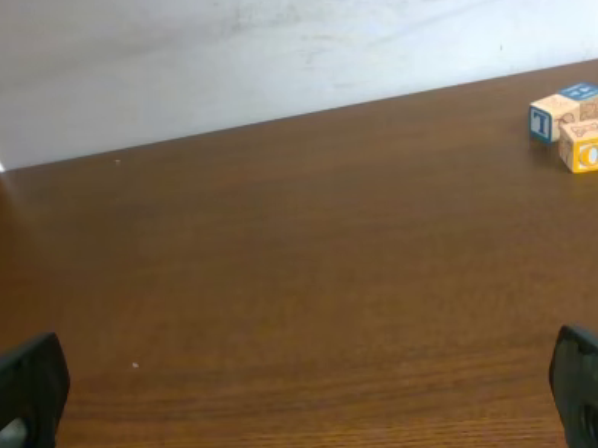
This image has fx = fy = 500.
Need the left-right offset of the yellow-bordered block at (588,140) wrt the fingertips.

Right by 213mm.

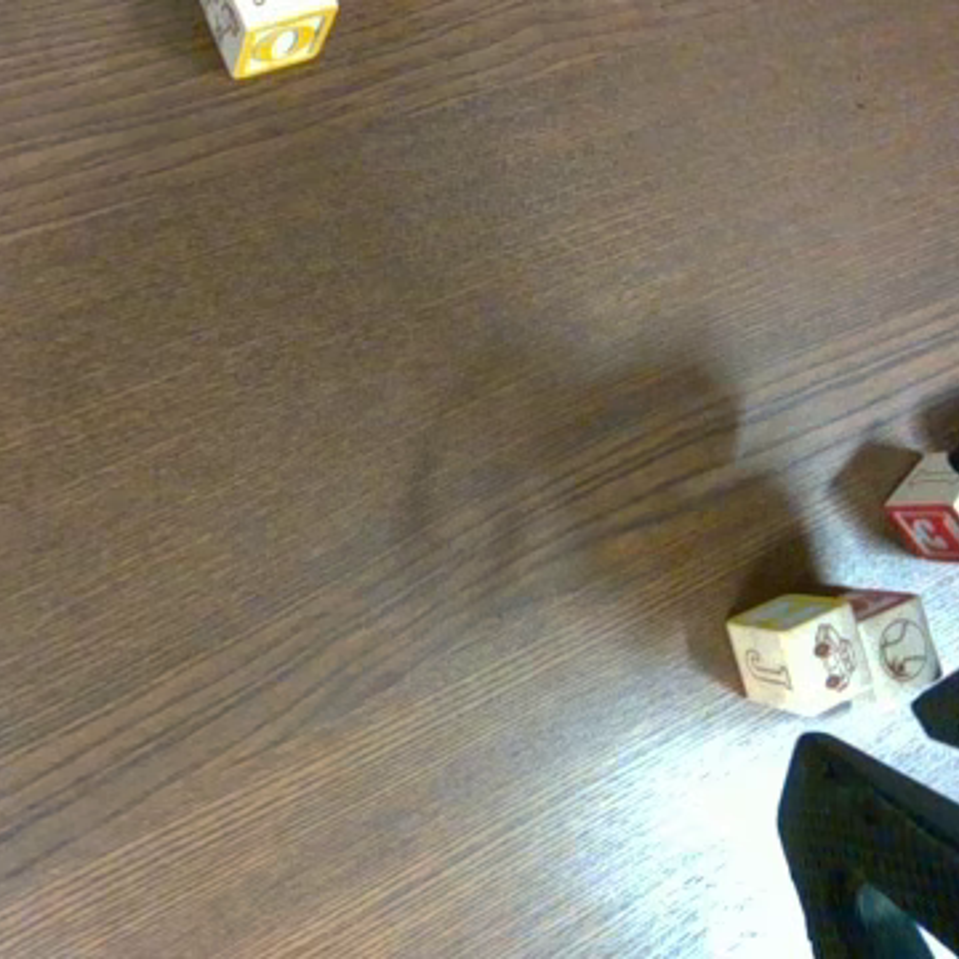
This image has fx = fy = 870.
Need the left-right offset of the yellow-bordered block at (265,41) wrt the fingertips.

Left by 29mm.

